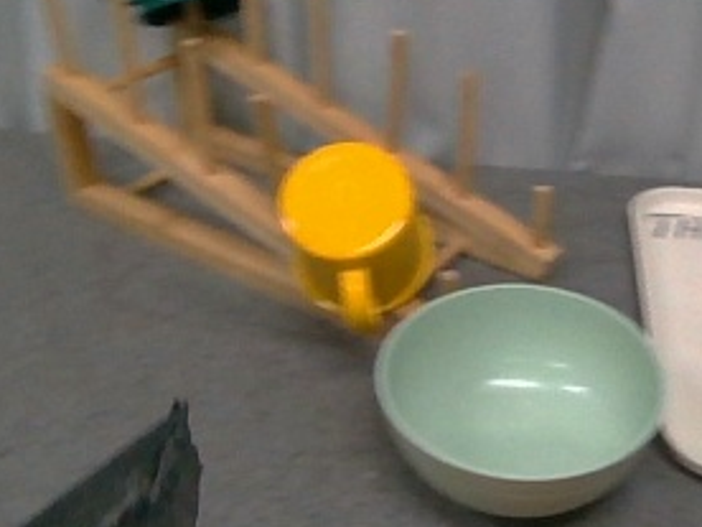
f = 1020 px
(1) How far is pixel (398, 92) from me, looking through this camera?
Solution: 65.3 centimeters or so.
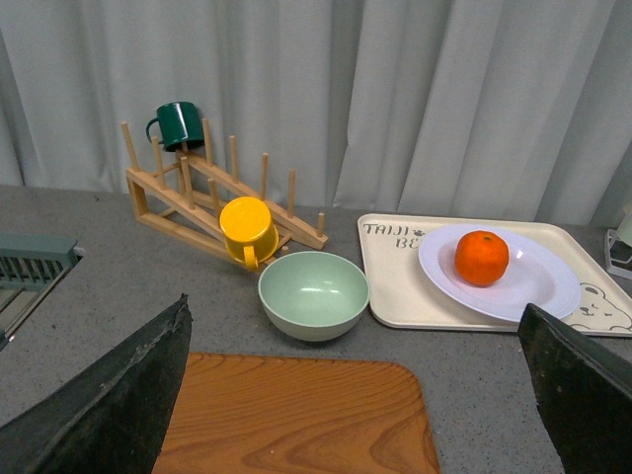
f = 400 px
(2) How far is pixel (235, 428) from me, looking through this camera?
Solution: 36.8 centimeters or so.
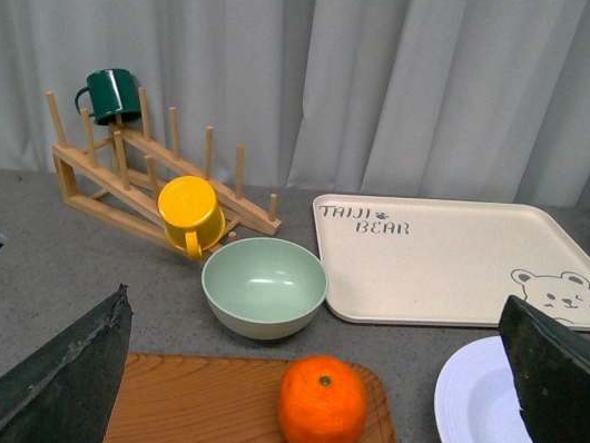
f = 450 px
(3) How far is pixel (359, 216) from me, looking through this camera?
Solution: 70.4 centimeters or so.
